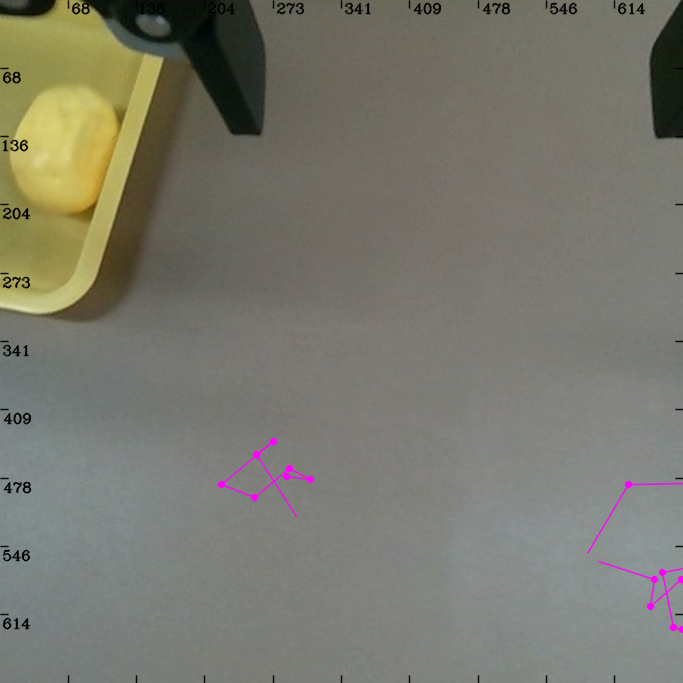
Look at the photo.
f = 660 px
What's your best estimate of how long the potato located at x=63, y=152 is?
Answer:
0.089 m
